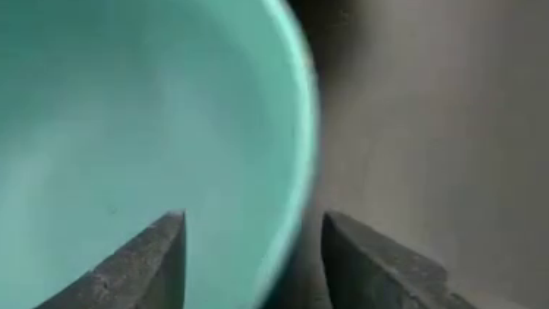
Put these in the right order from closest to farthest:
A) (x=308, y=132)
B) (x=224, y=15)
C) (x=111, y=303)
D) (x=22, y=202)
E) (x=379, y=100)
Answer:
(x=111, y=303), (x=308, y=132), (x=224, y=15), (x=22, y=202), (x=379, y=100)

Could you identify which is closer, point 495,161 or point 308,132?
point 308,132

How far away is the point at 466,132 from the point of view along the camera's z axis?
0.178 m

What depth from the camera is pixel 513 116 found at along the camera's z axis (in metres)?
0.179

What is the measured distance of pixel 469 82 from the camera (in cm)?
18.7

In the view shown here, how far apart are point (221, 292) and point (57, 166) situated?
0.084m

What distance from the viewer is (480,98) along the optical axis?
184 millimetres

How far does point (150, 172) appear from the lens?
170mm

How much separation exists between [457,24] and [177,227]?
0.512 ft

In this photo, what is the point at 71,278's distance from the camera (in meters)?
0.158

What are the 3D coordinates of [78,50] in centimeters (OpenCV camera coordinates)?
(-7.3, -3.9, 16.8)

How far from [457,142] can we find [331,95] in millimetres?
48

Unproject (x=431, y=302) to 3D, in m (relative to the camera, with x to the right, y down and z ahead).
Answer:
(0.021, 0.020, 0.068)

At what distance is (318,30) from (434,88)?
0.054m

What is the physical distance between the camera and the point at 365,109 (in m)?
0.187

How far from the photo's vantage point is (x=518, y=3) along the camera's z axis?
0.660ft

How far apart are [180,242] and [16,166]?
0.110 meters

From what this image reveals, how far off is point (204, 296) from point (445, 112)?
0.110 m

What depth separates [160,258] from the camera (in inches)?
3.04

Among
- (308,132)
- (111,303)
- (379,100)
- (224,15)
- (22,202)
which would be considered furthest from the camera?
(379,100)

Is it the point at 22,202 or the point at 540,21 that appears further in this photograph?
the point at 540,21

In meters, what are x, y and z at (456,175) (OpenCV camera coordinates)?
(0.061, 0.007, 0.171)

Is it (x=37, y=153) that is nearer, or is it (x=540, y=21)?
(x=37, y=153)
